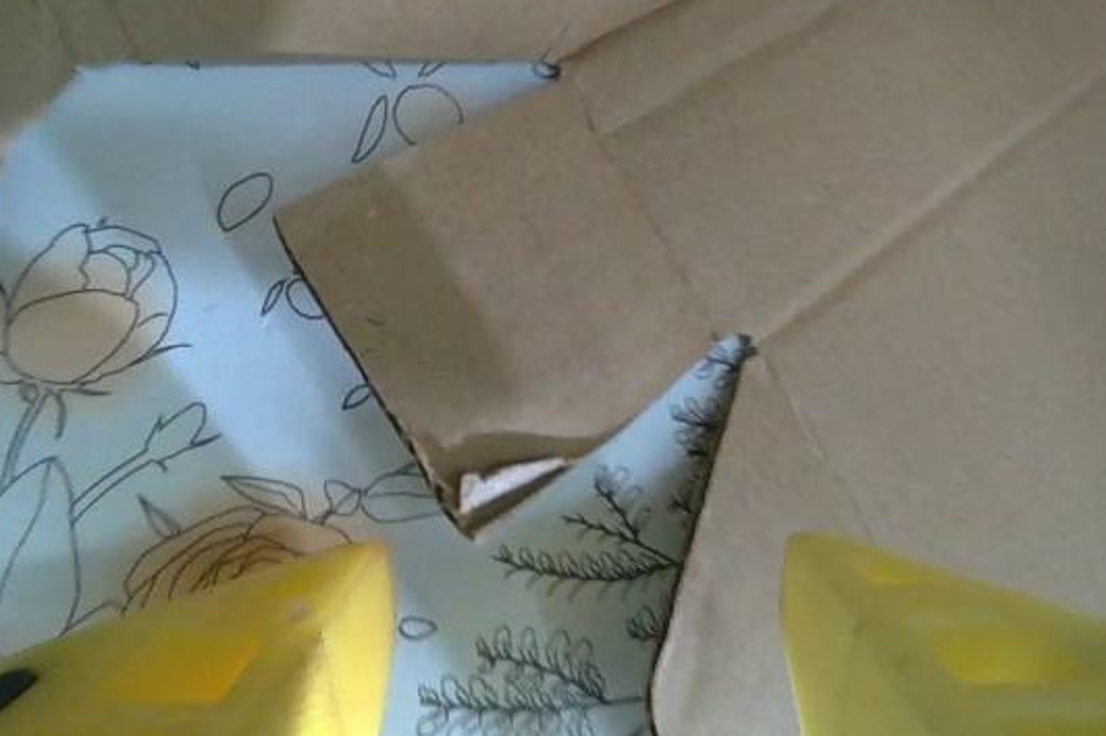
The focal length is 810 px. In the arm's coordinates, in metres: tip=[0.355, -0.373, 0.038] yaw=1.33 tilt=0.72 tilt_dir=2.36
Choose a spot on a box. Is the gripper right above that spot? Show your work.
Box: pixel (884, 119)
Going straight down, the gripper lands at: (540, 555)
Gap right in the image: about 0.062 m
Gap up in the image: about 0.068 m
Image right, in the arm's axes = (cos(yaw), sin(yaw)) = (cos(1.33), sin(1.33)) = (0.238, 0.971)
Image up, in the arm's axes = (-sin(yaw), cos(yaw)) = (-0.971, 0.238)
Move = gap right * image right + gap up * image up = 0.062 * (0.238, 0.971) + 0.068 * (-0.971, 0.238) = (-0.051, 0.076) m
Goal = tip + move = (0.355, -0.373) + (-0.051, 0.076) = (0.304, -0.297) m
Length of the move = sqrt((-0.051)^2 + 0.076^2) = 0.092 m
Lined up (within 0.02 m)? 0.092 >= 0.02, so no
